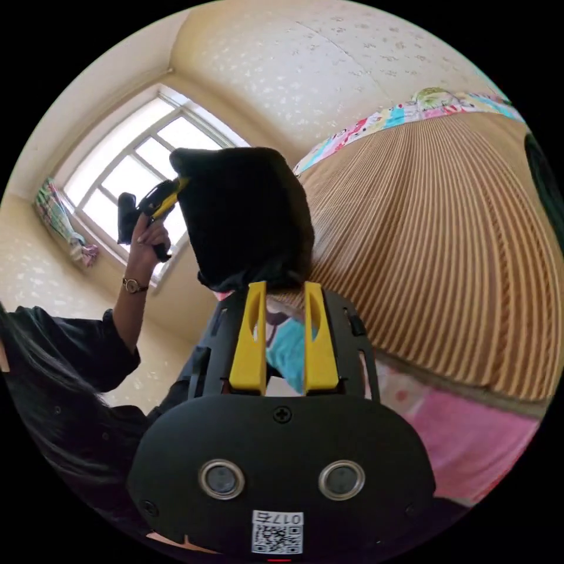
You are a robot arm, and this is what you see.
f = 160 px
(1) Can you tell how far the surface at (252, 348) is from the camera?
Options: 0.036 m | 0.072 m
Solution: 0.072 m
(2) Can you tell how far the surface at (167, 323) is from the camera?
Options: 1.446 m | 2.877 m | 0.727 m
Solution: 1.446 m
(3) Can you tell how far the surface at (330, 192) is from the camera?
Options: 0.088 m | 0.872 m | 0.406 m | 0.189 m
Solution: 0.406 m
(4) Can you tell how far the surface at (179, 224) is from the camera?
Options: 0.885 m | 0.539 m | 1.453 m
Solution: 1.453 m
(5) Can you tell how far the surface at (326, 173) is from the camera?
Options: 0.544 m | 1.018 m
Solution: 0.544 m
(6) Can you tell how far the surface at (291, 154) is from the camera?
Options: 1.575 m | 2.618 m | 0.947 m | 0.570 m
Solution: 1.575 m
